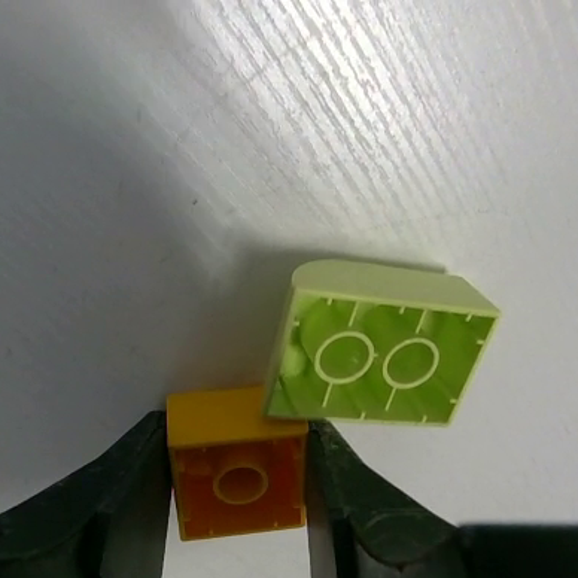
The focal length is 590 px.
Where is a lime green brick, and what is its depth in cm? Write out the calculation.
Pixel: (382, 347)
Endpoints: (375, 420), (392, 267)
Apparent span = √((392 - 375)² + (420 - 267)²) = 154 px
Actual span ≈ 3.5 cm
Distance from the camera = focal length × actual span / apparent span = 590 × 3.5 / 154 = 13.4 cm
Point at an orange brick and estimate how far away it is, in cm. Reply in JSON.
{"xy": [240, 480], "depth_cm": 13.9}
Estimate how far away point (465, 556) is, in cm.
4.0
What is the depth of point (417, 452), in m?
0.177
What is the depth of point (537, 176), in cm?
13.5
